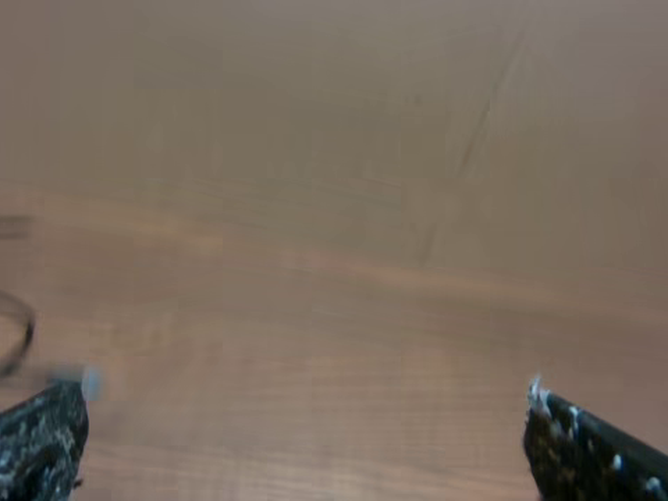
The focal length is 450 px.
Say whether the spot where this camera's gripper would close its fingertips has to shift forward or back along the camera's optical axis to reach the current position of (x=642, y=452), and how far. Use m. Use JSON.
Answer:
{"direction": "back", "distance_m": 0.025}

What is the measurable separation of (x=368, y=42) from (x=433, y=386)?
41.3 centimetres

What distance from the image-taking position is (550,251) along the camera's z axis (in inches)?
29.69

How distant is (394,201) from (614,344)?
376 mm

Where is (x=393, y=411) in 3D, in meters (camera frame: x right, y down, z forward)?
(0.054, 0.150, 0.423)

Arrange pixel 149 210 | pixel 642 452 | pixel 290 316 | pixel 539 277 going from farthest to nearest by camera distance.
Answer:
pixel 539 277
pixel 149 210
pixel 290 316
pixel 642 452

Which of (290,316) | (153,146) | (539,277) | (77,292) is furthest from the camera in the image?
(539,277)

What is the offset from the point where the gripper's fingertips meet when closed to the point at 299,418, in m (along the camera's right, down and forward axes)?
(-0.024, 0.109, 0.289)

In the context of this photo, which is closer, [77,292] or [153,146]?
[77,292]

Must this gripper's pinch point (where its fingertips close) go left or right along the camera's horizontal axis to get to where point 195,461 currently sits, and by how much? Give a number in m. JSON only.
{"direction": "left", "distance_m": 0.095}

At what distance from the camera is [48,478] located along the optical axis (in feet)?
0.26

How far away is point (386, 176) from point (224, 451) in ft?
1.43

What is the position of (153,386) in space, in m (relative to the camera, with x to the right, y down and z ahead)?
(-0.150, 0.113, 0.369)

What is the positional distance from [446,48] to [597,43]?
0.672 ft

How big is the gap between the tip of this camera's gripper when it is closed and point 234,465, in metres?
0.27

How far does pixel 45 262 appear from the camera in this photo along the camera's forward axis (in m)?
0.47

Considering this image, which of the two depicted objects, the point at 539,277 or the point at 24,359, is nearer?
the point at 24,359

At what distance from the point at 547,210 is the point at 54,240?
2.258 ft

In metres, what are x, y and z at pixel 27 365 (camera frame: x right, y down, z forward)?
(-0.247, 0.092, 0.349)

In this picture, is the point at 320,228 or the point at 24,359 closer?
the point at 24,359

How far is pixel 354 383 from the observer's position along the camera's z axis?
1.448 feet

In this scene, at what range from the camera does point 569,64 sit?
2.005 feet

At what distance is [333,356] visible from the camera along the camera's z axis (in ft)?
1.53

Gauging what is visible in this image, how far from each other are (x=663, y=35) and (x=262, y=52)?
52.4 centimetres

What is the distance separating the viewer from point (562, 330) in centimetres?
65.6

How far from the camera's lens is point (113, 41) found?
519 mm

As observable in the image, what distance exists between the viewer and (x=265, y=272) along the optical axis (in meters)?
0.57
